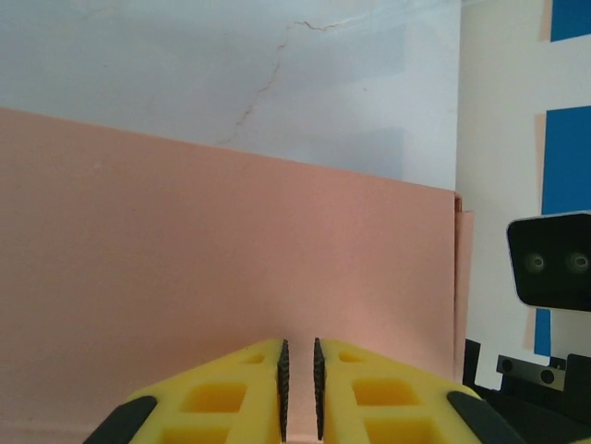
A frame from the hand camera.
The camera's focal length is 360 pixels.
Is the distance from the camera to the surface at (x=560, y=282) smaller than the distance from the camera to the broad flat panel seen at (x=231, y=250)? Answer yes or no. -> no
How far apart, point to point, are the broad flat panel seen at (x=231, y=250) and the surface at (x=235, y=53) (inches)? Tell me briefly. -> Somewhere around 5.5 in.
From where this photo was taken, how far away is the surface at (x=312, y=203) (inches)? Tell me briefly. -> 5.0 in.
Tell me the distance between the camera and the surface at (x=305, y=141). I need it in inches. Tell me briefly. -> Looks like 10.5 in.
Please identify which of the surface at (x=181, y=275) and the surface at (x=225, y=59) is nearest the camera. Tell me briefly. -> It's the surface at (x=181, y=275).
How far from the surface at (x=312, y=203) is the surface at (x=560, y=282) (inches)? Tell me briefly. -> Somewhere around 4.9 in.
